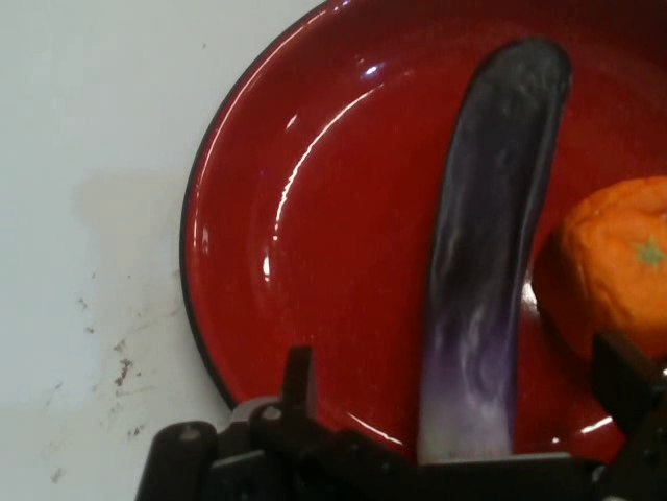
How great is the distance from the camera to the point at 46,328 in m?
0.29

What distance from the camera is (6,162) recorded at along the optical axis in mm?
327

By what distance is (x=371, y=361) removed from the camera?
251 mm

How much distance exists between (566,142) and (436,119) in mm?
57

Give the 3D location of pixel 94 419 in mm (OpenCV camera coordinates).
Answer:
(-100, 71, 265)

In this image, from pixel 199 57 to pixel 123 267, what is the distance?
0.393 feet

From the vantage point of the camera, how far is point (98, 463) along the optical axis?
0.26 meters

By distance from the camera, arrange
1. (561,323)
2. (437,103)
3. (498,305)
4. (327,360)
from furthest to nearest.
1. (437,103)
2. (327,360)
3. (561,323)
4. (498,305)

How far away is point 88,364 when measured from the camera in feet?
0.90

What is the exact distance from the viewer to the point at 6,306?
11.56 inches

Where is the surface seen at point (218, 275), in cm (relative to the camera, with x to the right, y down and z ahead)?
(-4.7, 1.0, 25.3)

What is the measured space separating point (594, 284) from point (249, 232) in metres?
0.14

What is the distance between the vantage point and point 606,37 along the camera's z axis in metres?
0.28

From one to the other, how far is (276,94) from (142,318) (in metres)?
0.12

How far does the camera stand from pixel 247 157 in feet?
0.92

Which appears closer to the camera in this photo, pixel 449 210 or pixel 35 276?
pixel 449 210

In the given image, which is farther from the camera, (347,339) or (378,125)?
(378,125)

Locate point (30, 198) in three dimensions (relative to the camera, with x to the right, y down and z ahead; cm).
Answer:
(-15.0, -2.5, 31.5)

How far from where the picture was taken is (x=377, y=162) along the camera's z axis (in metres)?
0.29

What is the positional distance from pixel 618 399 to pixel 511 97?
12.4 cm

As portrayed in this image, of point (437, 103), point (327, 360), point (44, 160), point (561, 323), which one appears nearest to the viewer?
point (561, 323)

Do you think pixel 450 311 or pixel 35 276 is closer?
pixel 450 311

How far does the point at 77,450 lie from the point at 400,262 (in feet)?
0.51
